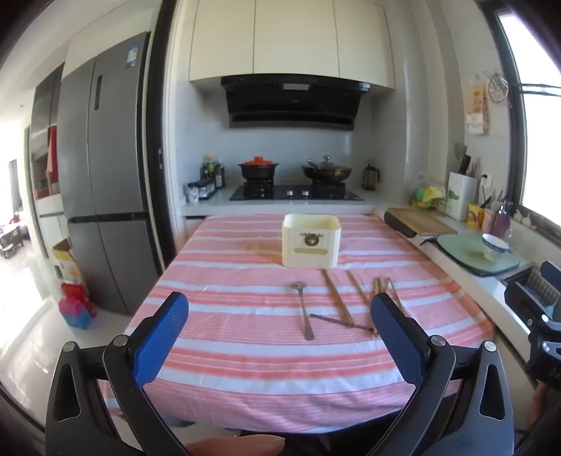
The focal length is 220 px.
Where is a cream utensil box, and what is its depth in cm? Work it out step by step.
Position in the image: (310, 238)
Opposite edges: (282, 241), (339, 242)
Size in pixels = sqrt((339 - 282)^2 + (242 - 241)^2) = 57 px
Real size: about 15.5 cm
Depth = focal length * real size / size in pixels = 220 * 15.5 / 57 = 59.8 cm
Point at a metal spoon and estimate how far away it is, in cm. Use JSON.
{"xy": [298, 285], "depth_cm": 53.2}
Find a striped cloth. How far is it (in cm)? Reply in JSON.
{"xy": [240, 366], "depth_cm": 30.8}
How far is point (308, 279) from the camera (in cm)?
55.8
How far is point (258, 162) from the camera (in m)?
1.23
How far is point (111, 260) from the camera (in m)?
1.08
